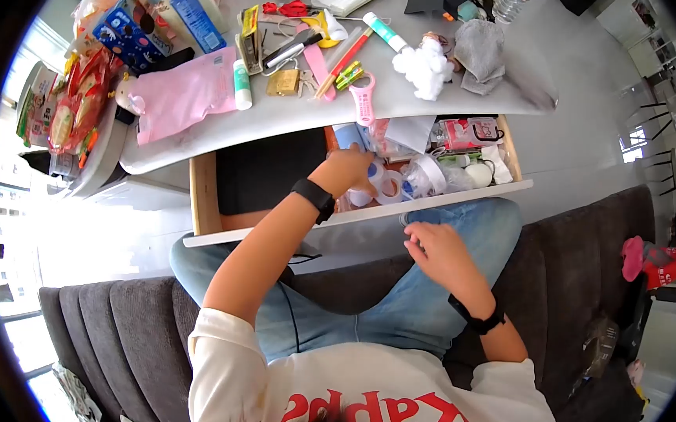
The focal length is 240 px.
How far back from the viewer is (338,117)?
0.348 metres

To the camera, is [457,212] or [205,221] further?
[457,212]

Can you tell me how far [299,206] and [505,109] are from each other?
398 millimetres

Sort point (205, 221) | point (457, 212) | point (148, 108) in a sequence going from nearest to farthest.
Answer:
point (148, 108) → point (205, 221) → point (457, 212)

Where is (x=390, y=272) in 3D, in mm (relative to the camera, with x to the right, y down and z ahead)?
(125, 148, 558)

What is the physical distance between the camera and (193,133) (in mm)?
352

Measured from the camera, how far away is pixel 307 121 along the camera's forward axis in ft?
1.151

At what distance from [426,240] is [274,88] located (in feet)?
1.079

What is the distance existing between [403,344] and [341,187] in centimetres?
29.9

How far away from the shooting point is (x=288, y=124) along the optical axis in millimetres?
353

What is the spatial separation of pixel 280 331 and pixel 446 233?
34.1cm

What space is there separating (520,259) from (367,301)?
1.267 ft

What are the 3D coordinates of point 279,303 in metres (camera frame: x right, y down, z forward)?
(-0.117, 0.182, 0.443)

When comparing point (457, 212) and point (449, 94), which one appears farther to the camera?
point (457, 212)

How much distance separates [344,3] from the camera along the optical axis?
0.345 m

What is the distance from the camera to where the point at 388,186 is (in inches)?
17.18

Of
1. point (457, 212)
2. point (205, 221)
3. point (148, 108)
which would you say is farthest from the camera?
point (457, 212)

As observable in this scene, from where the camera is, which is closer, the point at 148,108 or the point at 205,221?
the point at 148,108

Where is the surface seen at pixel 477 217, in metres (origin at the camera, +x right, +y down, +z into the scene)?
(0.292, 0.014, 0.450)

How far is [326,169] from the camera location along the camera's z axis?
1.005 ft

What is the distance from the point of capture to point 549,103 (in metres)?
0.334

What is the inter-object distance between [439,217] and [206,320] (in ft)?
1.865

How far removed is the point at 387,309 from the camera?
0.445 metres
